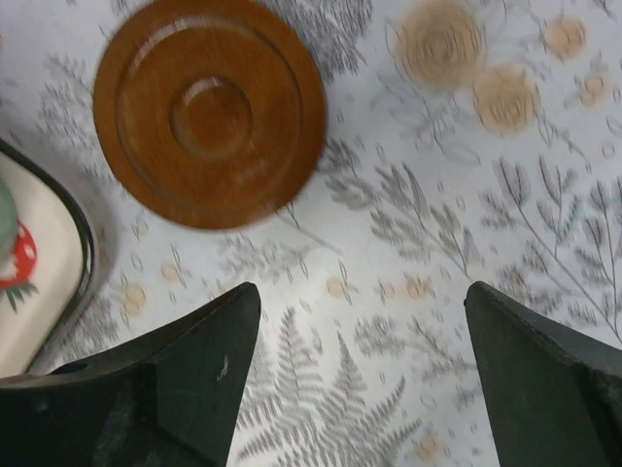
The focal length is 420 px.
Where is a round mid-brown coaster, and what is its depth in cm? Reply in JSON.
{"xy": [210, 102], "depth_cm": 19.8}
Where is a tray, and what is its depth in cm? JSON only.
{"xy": [16, 311], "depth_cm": 22.7}
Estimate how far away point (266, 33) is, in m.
0.187
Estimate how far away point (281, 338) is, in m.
0.228
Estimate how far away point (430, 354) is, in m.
0.227
